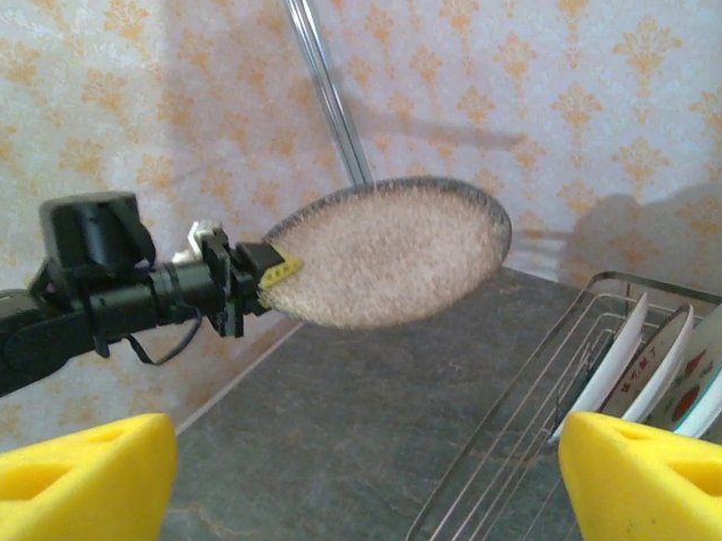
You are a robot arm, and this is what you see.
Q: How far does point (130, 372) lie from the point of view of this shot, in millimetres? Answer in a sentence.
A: The z-distance from the camera to point (130, 372) is 713 millimetres.
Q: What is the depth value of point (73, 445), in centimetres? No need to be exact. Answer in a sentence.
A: From the viewpoint of this photo, point (73, 445) is 8 centimetres away.
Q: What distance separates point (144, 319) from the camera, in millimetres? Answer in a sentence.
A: The distance from the camera to point (144, 319) is 389 millimetres.
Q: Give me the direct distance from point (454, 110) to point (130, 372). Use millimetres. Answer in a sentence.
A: The Euclidean distance from point (454, 110) to point (130, 372) measures 644 millimetres.
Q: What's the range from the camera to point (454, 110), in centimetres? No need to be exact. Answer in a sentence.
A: The depth of point (454, 110) is 65 centimetres.
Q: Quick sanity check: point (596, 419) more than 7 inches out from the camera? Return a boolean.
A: False
